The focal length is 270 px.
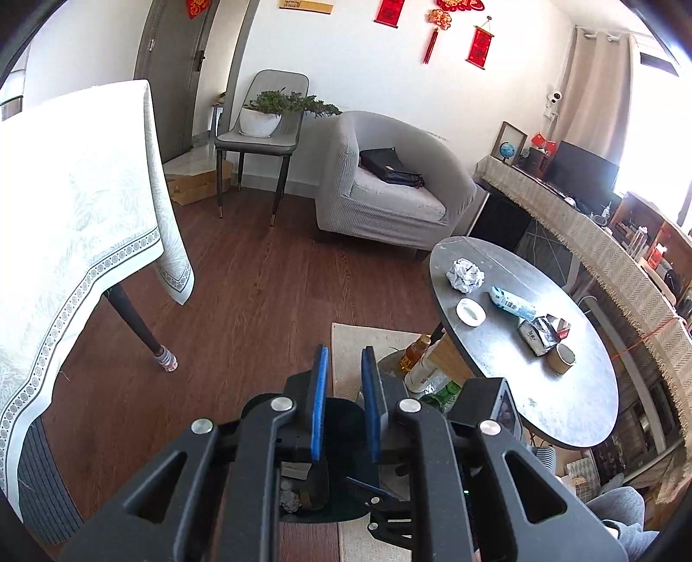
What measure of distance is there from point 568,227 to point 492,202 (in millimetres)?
667

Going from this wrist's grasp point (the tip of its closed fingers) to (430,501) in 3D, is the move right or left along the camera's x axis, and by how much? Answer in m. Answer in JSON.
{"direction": "right", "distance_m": 0.020}

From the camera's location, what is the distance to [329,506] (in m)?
0.457

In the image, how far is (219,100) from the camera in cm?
232.5

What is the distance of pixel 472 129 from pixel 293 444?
1.967 metres

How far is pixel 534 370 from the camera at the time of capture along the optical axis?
26.5 cm

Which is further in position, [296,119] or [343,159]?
[296,119]

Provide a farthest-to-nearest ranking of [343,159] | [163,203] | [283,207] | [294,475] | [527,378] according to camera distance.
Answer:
[283,207], [343,159], [294,475], [163,203], [527,378]

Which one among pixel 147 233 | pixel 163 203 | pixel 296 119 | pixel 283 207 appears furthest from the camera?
pixel 283 207

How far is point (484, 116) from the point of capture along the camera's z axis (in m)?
1.351

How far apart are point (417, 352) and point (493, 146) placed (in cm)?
168.6

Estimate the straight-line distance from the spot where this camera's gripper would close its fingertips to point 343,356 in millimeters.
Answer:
747

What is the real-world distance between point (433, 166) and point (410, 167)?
145 mm

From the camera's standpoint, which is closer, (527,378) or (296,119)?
(527,378)

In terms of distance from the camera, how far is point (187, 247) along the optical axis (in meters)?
1.055

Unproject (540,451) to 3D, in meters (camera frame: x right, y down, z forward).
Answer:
(0.152, 0.127, 0.131)

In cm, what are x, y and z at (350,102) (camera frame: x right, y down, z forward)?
(4.4, -111.5, 133.3)

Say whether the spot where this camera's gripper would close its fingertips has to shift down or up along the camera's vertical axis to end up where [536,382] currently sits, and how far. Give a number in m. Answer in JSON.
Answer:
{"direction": "down", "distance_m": 0.084}

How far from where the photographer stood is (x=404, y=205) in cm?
114.5

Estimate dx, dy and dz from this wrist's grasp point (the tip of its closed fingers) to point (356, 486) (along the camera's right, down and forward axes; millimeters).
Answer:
(11, 143, 57)

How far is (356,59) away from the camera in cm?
114.4

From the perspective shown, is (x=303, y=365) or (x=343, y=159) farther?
(x=343, y=159)

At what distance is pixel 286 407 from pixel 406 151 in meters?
1.606

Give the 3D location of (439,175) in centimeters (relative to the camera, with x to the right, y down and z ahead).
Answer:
(50.2, -58.3, 124.9)

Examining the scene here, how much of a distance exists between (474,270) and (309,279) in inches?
32.61

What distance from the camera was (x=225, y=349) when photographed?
0.751 meters

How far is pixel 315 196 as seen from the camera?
1.734 metres
